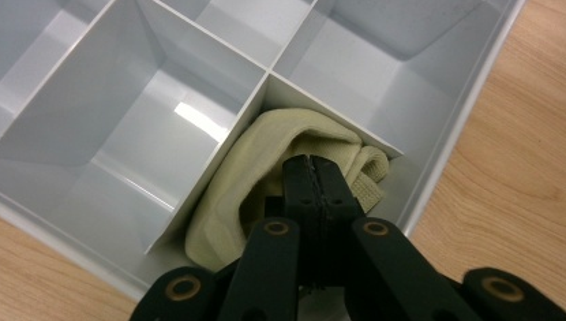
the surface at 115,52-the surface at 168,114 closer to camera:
surface at 115,52
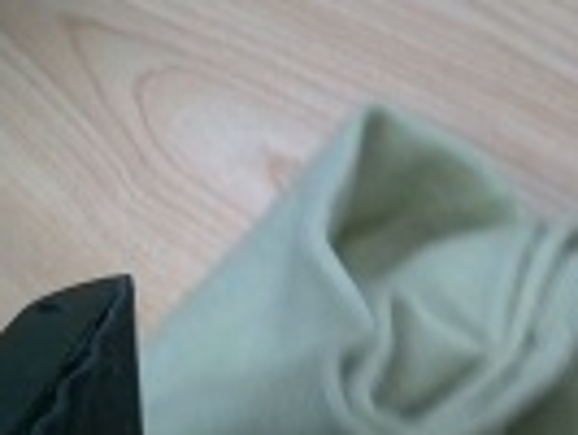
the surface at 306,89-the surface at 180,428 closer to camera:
surface at 180,428
